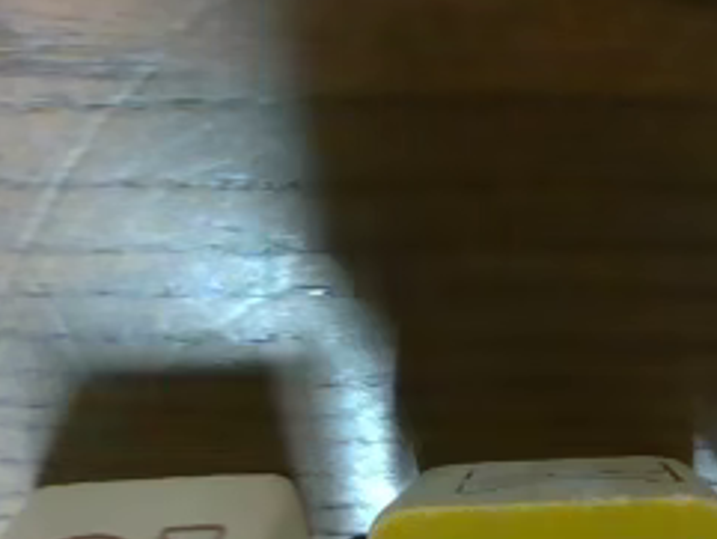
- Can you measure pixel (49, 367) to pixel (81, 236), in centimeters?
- 1.6 cm.
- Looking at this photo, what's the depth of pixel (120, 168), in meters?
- 0.097 m.
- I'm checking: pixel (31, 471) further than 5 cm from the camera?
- Yes.
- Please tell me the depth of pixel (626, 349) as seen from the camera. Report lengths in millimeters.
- 96 mm.
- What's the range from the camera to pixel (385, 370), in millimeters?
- 102 mm.
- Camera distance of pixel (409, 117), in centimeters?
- 9.0 cm.
